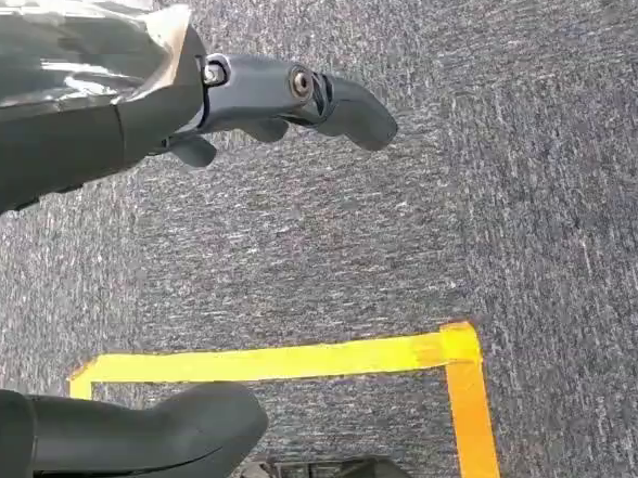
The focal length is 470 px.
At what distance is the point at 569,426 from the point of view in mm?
438

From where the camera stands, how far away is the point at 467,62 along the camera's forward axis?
0.54m

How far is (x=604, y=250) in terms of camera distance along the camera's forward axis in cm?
46.7

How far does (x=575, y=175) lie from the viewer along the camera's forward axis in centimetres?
48.8

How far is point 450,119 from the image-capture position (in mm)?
528

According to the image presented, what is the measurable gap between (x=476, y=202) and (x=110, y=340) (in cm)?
44.7

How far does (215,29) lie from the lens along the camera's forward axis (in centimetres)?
62.3

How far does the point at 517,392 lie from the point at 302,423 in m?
0.21

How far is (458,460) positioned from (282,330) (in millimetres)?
210

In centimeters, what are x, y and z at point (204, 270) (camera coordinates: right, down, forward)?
(-13.6, 3.7, 54.5)

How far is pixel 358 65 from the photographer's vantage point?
0.57 metres

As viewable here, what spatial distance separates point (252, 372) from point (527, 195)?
338mm

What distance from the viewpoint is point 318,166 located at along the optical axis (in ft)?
1.79

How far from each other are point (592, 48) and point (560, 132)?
0.10m

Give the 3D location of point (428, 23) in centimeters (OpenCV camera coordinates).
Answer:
(12.4, -24.9, 56.1)

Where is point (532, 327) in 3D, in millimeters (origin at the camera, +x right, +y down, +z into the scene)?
(199, 84, 463)

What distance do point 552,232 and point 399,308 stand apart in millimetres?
164

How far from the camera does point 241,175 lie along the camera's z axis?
1.851ft
